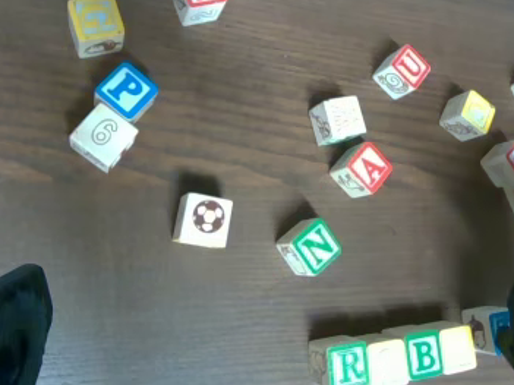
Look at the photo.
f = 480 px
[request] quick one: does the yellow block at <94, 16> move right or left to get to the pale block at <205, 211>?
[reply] right
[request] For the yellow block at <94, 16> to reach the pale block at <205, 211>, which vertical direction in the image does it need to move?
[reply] down
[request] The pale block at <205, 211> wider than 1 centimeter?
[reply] yes
